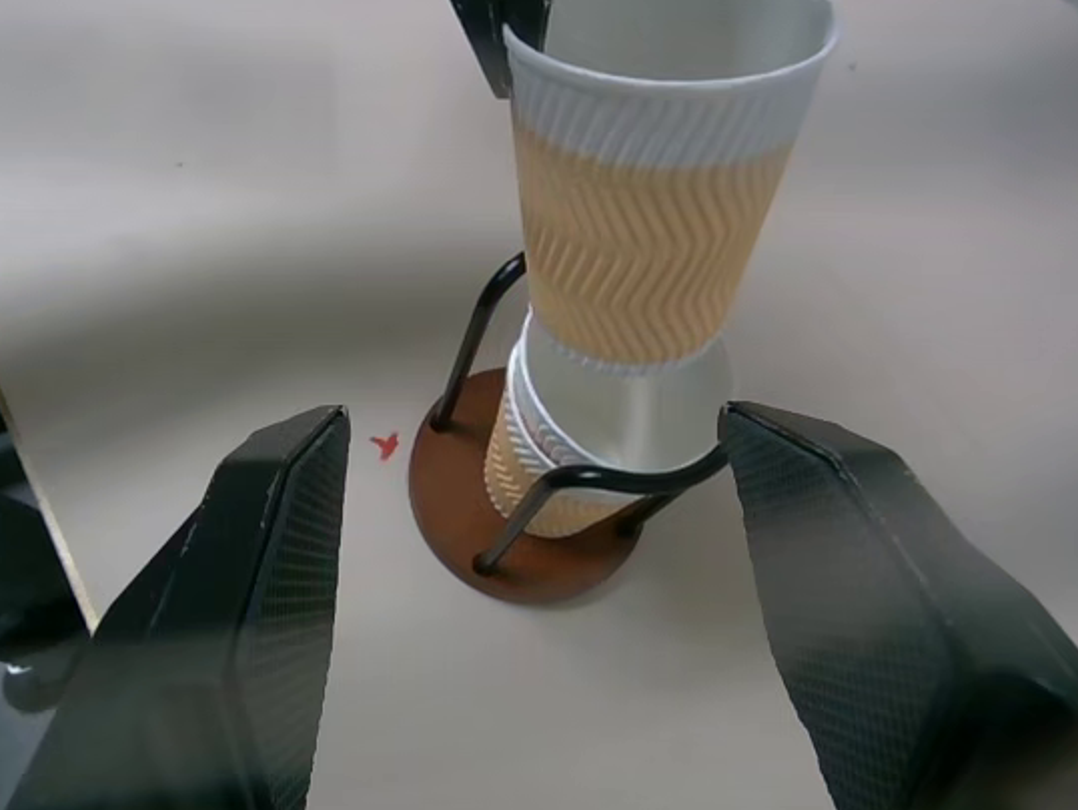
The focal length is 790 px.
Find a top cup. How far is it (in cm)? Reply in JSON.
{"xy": [660, 107], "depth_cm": 14.2}
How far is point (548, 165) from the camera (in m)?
0.164
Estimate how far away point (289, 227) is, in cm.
37.9
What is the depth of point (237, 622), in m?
0.061
